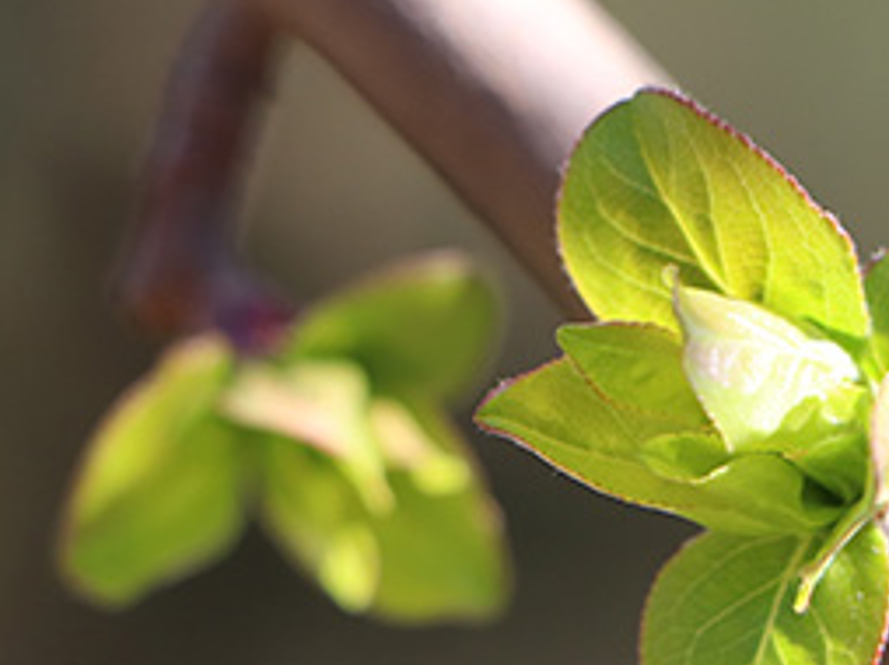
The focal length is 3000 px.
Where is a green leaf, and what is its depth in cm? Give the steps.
Position in the image: (645, 442)
Opposite edges: (491, 397), (824, 523)
Size in pixels = √((824 − 491)² + (523 − 397)²) = 356 px
True size ≈ 1.3 cm
Depth = focal length × true size ÷ size in pixels = 3000 × 1.3 ÷ 356 = 11.0 cm
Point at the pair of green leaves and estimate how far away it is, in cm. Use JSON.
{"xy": [761, 414], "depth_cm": 10.2}
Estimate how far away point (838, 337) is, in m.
0.109
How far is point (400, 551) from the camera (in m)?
0.152
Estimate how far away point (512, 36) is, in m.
0.119
